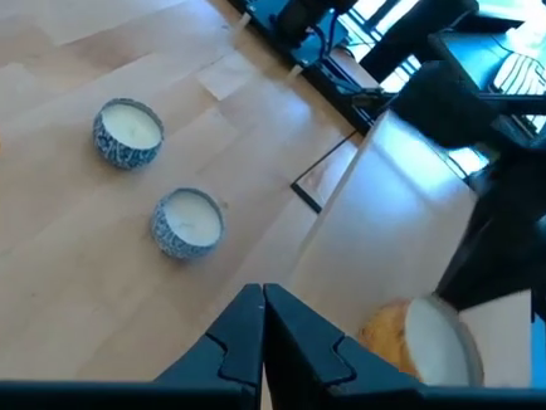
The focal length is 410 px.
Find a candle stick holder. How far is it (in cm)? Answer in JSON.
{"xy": [188, 227], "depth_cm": 35.0}
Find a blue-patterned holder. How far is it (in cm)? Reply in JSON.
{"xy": [130, 157], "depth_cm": 35.7}
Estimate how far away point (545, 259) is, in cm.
18.8
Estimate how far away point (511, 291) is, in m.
0.205
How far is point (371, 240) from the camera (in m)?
0.269
